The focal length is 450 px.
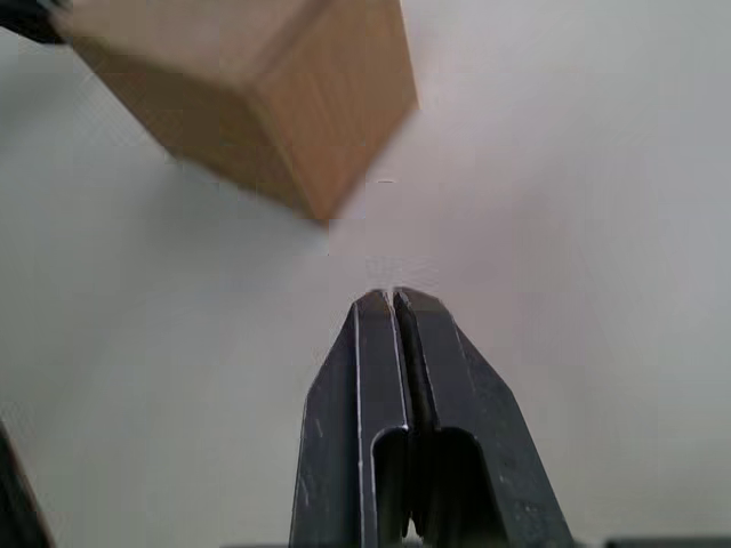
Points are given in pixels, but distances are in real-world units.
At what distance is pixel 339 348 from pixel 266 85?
3.29 inches

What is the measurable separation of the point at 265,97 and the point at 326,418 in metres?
0.095

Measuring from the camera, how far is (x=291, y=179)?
0.154m

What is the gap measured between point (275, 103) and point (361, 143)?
4.7 cm

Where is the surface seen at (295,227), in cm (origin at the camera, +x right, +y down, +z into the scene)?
(-2.8, -1.7, 17.9)

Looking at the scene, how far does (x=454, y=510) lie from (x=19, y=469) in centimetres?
20.0

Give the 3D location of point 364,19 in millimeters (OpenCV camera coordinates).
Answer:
(0, -79, 139)

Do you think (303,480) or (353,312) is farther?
(353,312)

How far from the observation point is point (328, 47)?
0.438 feet

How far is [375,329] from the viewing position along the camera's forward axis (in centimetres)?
7.5

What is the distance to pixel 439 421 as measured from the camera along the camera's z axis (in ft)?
0.197

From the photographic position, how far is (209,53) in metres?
0.128

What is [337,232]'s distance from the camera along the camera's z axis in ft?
0.566

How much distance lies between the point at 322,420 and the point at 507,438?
0.025 meters

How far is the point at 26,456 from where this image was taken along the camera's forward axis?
0.182 metres

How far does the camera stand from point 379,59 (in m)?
0.154

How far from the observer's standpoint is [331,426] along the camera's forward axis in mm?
61

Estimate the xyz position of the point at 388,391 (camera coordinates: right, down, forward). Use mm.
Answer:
(3, 17, 64)

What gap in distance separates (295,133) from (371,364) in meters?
0.095
